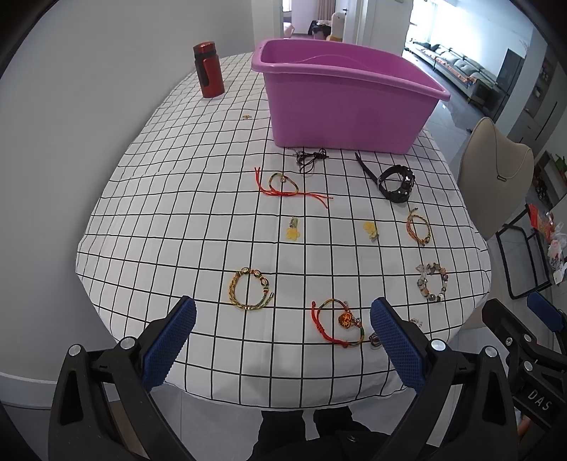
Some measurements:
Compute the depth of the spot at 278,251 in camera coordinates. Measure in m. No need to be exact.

0.31

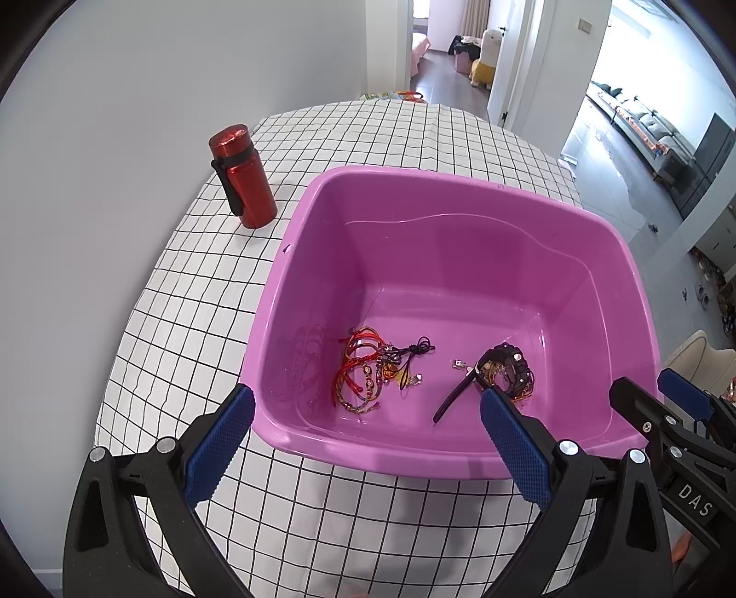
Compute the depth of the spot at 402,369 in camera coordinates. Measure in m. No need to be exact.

0.35

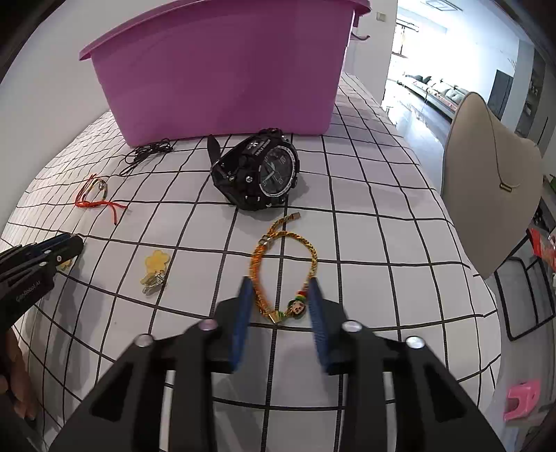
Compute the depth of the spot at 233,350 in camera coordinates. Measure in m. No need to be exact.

0.07

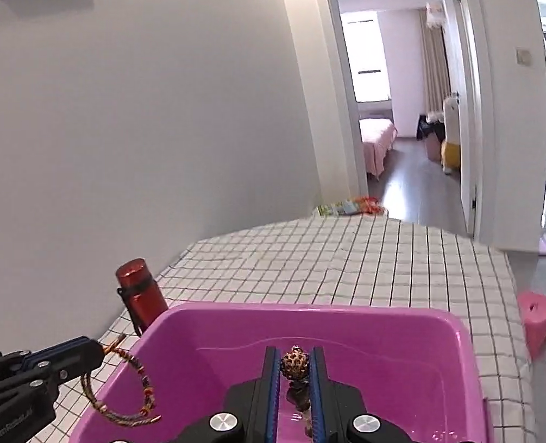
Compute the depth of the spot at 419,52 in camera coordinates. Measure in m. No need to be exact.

4.56

